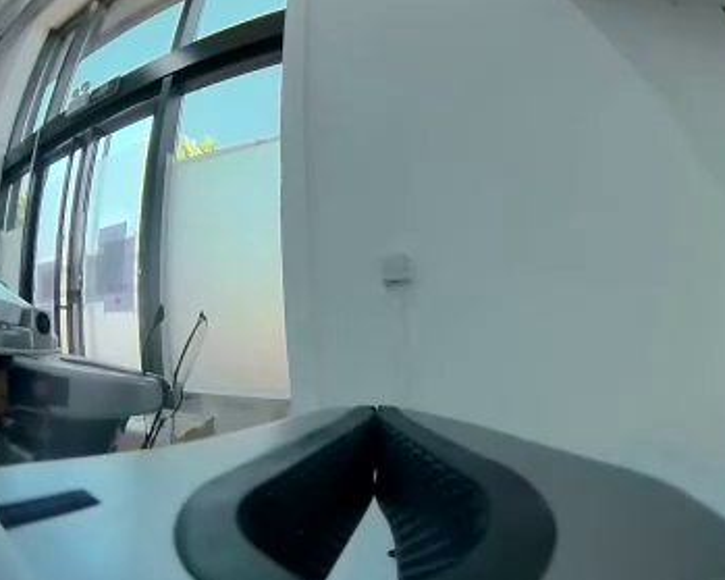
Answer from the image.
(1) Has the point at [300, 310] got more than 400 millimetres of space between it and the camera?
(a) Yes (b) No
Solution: a
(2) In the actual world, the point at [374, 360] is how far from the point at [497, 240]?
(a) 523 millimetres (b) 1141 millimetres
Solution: a
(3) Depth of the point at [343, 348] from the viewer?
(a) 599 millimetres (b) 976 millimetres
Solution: b
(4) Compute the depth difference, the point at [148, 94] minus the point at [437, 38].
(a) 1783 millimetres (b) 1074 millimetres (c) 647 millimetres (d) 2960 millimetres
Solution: c
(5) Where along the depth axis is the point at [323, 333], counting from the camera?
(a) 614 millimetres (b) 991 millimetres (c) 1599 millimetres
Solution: b
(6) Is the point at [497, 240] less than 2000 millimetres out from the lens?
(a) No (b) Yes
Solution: b
